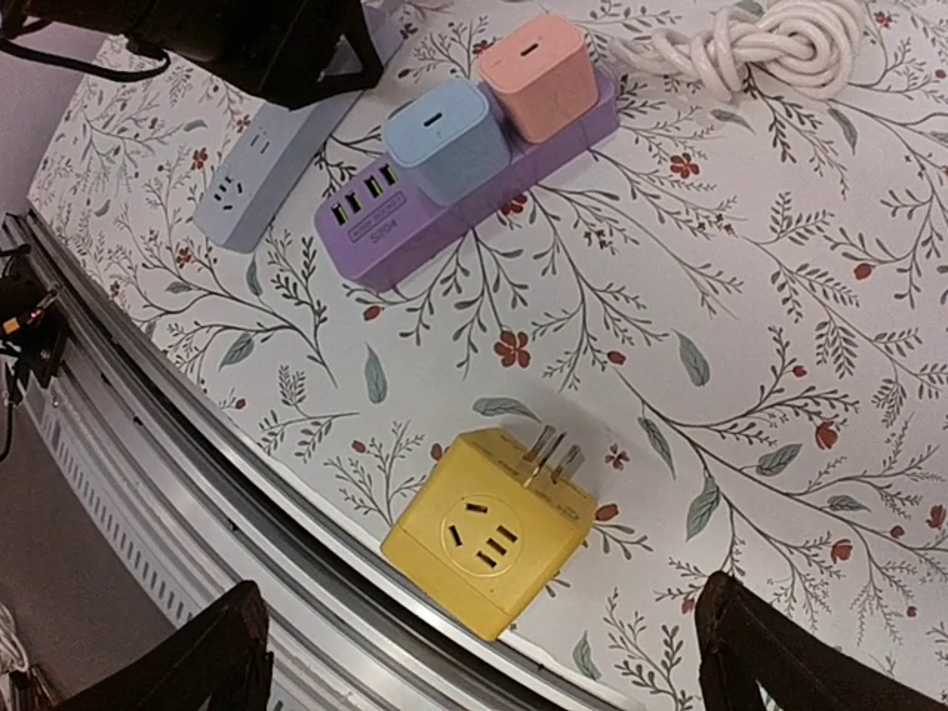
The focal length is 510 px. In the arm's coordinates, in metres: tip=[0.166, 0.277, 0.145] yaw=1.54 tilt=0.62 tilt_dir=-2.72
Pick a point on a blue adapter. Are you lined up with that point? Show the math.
Blue adapter: pixel (445, 137)
Spot straight below the gripper: (548, 530)
Error right in the image ≈ -0.029 m
Error up in the image ≈ 0.142 m
Image right, in the arm's axes = (cos(yaw), sin(yaw)) = (cos(1.54), sin(1.54)) = (0.031, 1.000)
Image up, in the arm's axes = (-sin(yaw), cos(yaw)) = (-1.000, 0.031)
Move = error right × image right + error up × image up = -0.029 × (0.031, 1.000) + 0.142 × (-1.000, 0.031) = (-0.143, -0.025) m
Goal = tip + move = (0.166, 0.277) + (-0.143, -0.025) = (0.023, 0.252) m
Distance to move = √((-0.143)² + (-0.025)²) = 0.145 m
Lined up (within 0.02 m)? 0.145 ≥ 0.02, so no
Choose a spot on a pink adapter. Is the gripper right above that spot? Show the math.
Pink adapter: pixel (536, 74)
Spot straight below the gripper: (548, 530)
Error right in the image ≈ 0.008 m, ignoring height (the point only appears left of the landing spot because of the viewpoint)
Error up in the image ≈ 0.163 m
Image right, in the arm's axes = (cos(yaw), sin(yaw)) = (cos(1.54), sin(1.54)) = (0.031, 1.000)
Image up, in the arm's axes = (-sin(yaw), cos(yaw)) = (-1.000, 0.031)
Move = error right × image right + error up × image up = 0.008 × (0.031, 1.000) + 0.163 × (-1.000, 0.031) = (-0.163, 0.013) m
Goal = tip + move = (0.166, 0.277) + (-0.163, 0.013) = (0.003, 0.290) m
Distance to move = √((-0.163)² + 0.013²) = 0.164 m
Lined up (within 0.02 m)? 0.164 ≥ 0.02, so no
